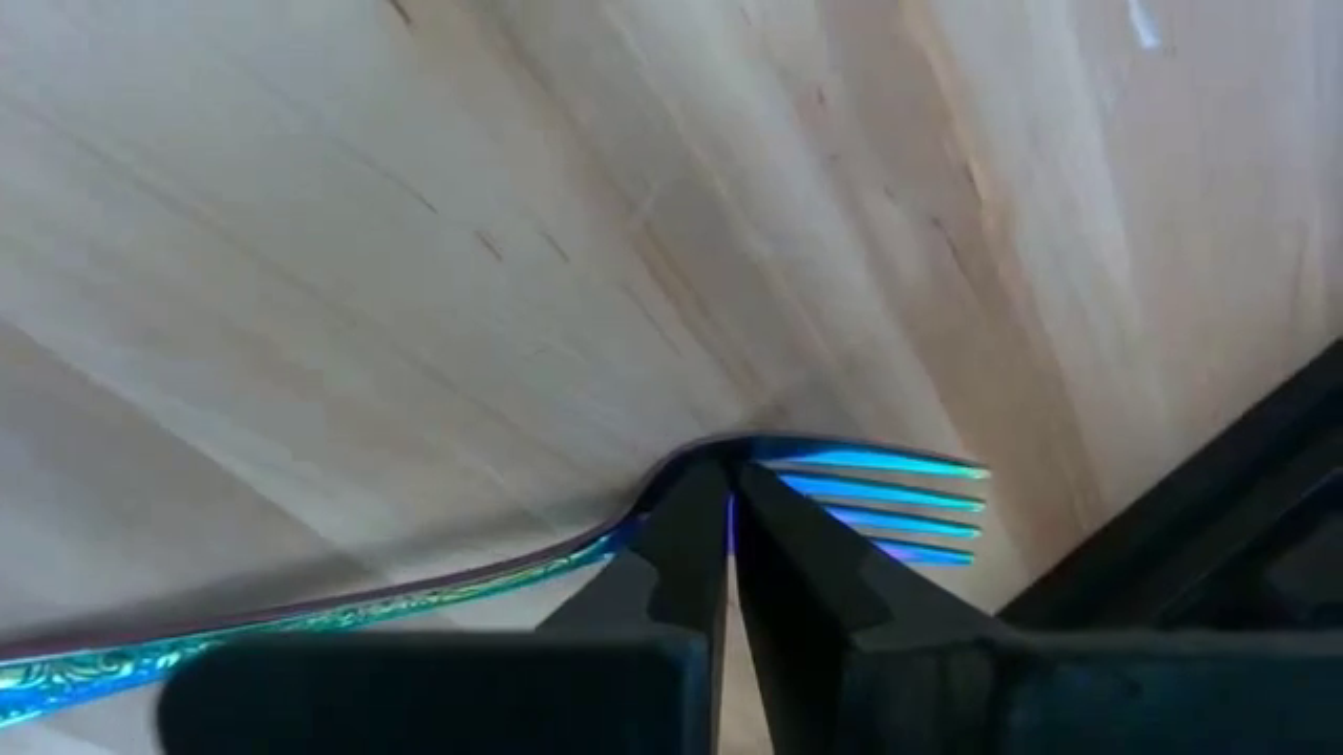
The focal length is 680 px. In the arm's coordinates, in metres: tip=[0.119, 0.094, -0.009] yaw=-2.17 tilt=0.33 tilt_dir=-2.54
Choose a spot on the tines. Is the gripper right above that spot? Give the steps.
Tines: at (892, 491)
Where the gripper would land: (722, 470)
Gap right in the image ~ 0.035 m
Gap up in the image ~ -0.012 m
Image right, in the arm's axes = (cos(yaw), sin(yaw)) = (cos(-2.17), sin(-2.17)) = (-0.564, -0.826)
Image up, in the arm's axes = (-sin(yaw), cos(yaw)) = (0.826, -0.564)
Move = gap right * image right + gap up * image up = 0.035 * (-0.564, -0.826) + (-0.012) * (0.826, -0.564) = (-0.030, -0.022) m
Goal = tip + move = (0.119, 0.094) + (-0.030, -0.022) = (0.089, 0.072) m
Distance to move = sqrt((-0.030)**2 + (-0.022)**2) = 0.037 m
Lined up (within 0.02 m)? 0.037 >= 0.02, so no
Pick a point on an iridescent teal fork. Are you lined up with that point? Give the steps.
Iridescent teal fork: at (378, 609)
Where the gripper would land: (722, 470)
Gap right in the image ~ -0.056 m
Gap up in the image ~ -0.010 m
Image right, in the arm's axes = (cos(yaw), sin(yaw)) = (cos(-2.17), sin(-2.17)) = (-0.564, -0.826)
Image up, in the arm's axes = (-sin(yaw), cos(yaw)) = (0.826, -0.564)
Move = gap right * image right + gap up * image up = -0.056 * (-0.564, -0.826) + (-0.010) * (0.826, -0.564) = (0.023, 0.052) m
Goal = tip + move = (0.119, 0.094) + (0.023, 0.052) = (0.142, 0.146) m
Distance to move = sqrt(0.023**2 + 0.052**2) = 0.057 m
Lined up (within 0.02 m)? 0.057 >= 0.02, so no
